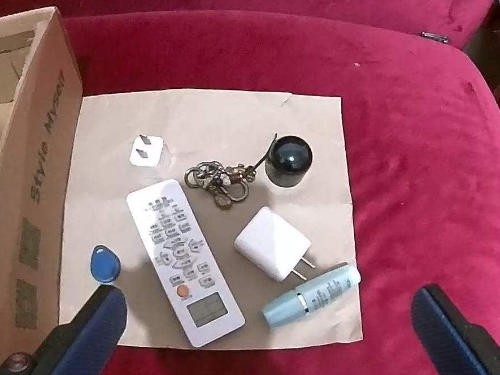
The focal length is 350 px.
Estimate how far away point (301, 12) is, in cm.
45.7
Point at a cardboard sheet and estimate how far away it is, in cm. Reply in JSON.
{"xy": [231, 128], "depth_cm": 33.1}
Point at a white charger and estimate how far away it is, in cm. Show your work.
Pixel: (269, 240)
Endpoints: (247, 224), (297, 264)
Span in pixels = sqrt((297 - 247)**2 + (264 - 224)**2) = 64 px
Real span ~ 5.2 cm
Distance = focal length * real span / span in pixels = 350 * 5.2 / 64 = 28.4 cm
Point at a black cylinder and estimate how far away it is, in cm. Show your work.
Pixel: (288, 160)
Endpoints: (272, 182), (302, 140)
Span in pixels = sqrt((302 - 272)**2 + (182 - 140)**2) = 52 px
Real span ~ 4.7 cm
Distance = focal length * real span / span in pixels = 350 * 4.7 / 52 = 31.6 cm
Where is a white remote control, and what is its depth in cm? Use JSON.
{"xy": [197, 291], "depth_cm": 26.0}
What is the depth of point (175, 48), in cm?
38.2
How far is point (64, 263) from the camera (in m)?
0.27
